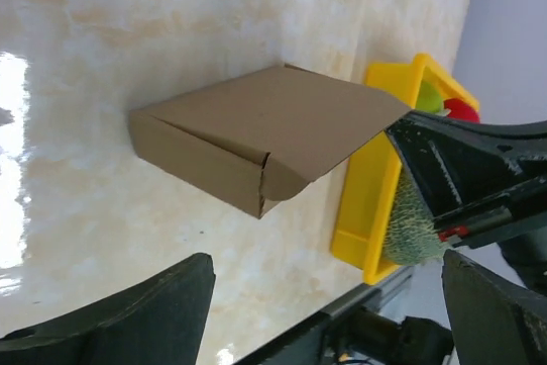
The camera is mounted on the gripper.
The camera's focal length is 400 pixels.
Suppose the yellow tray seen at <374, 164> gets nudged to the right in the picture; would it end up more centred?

no

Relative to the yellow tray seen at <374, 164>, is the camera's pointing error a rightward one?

no

